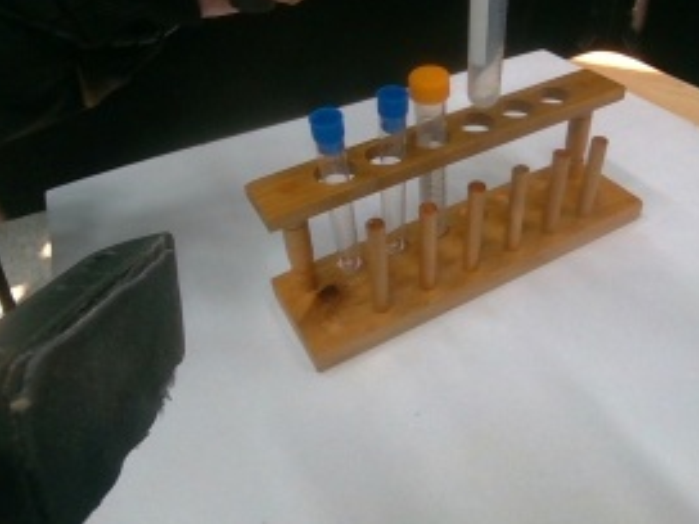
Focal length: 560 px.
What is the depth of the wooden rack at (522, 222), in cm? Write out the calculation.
Physical size ≈ 20.6 cm
Edge pixels: (276, 278), (600, 170)
Size in pixels = √((600 − 276)² + (278 − 170)²) = 342 px
Depth = focal length × physical size ÷ size in pixels = 560 × 20.6 ÷ 342 = 33.7 cm
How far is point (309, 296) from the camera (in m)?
0.32
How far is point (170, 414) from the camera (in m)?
0.28
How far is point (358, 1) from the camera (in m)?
1.20
